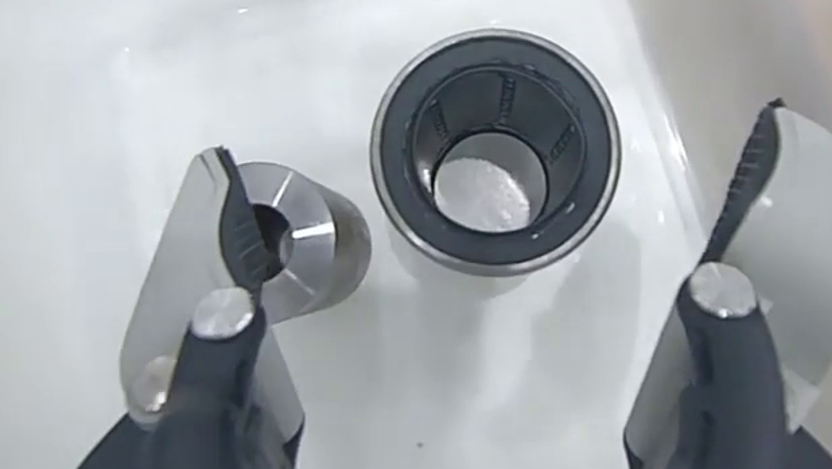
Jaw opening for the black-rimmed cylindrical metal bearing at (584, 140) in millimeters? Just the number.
51
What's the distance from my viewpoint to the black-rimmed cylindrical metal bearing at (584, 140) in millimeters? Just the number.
132
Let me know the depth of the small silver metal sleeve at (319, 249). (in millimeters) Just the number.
146
